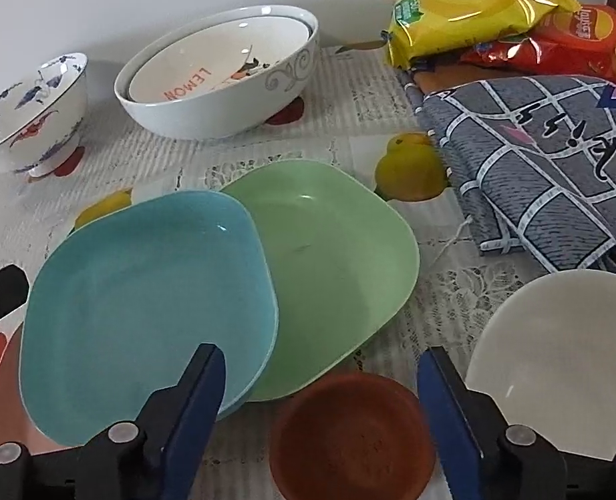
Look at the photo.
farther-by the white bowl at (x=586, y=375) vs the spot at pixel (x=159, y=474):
98 mm
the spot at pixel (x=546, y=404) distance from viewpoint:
169 mm
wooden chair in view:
no
